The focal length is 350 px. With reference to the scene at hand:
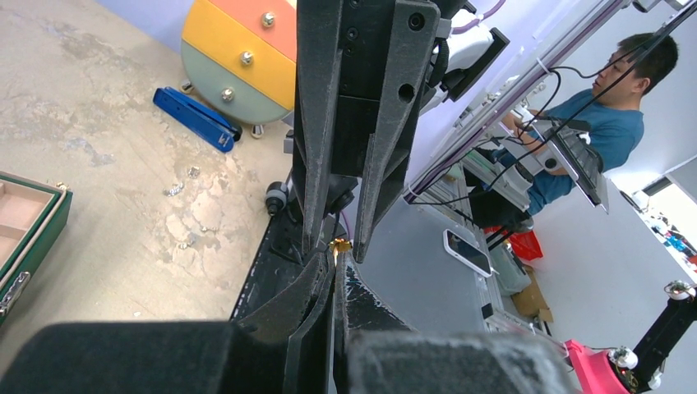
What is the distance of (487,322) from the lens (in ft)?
2.489

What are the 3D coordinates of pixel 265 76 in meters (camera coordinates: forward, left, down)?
(0.620, 0.155, -0.218)

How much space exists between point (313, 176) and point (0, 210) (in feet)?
1.195

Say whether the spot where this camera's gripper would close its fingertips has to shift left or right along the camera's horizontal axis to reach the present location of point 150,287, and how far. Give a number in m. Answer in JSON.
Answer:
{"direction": "left", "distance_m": 0.233}

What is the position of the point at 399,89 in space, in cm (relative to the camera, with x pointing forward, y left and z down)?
(17.1, -2.2, -5.4)

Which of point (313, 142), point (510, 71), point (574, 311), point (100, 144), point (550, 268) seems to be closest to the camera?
point (313, 142)

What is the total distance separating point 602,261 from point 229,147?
2.744 meters

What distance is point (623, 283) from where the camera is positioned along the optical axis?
2.279m

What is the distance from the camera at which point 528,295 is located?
2643mm

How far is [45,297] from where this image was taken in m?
0.349

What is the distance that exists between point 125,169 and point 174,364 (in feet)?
1.825

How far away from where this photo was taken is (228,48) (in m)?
0.598

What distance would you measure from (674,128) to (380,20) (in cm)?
344.3

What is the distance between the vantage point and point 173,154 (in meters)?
0.559

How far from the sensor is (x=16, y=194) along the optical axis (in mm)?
343

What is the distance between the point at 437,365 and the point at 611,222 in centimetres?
313.0

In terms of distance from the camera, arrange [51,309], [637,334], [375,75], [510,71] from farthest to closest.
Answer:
[637,334] > [510,71] > [51,309] > [375,75]

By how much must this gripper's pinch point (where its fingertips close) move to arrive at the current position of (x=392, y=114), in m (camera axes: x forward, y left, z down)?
(0.017, -0.026, -0.065)

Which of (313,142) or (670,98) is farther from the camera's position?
(670,98)

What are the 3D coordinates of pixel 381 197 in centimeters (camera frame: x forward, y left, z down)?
(19.1, -1.5, -0.2)

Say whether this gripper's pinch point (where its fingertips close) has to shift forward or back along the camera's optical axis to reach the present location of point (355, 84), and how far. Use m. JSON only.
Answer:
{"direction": "forward", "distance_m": 0.042}

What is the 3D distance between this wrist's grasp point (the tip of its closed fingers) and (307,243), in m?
0.015

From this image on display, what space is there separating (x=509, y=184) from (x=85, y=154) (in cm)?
131.0

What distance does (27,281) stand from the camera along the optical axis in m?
0.316

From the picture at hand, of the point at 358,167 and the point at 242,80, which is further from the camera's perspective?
the point at 242,80

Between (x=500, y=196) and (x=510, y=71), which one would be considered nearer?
(x=510, y=71)

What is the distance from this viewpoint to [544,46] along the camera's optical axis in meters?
0.734
